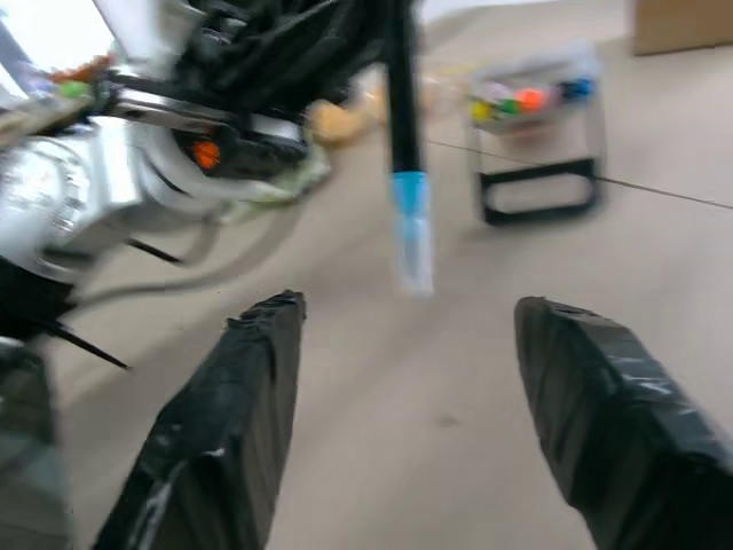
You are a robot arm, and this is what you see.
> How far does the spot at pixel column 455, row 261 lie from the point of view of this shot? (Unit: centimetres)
29.7
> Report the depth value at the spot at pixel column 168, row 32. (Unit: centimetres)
17.4
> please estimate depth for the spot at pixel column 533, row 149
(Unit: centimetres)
35.8
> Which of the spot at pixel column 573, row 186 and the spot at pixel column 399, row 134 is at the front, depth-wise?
spot at pixel column 399, row 134
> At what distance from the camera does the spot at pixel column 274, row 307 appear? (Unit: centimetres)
8.9
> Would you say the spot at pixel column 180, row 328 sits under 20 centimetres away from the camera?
no
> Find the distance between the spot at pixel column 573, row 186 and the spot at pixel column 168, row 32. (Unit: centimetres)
26.0
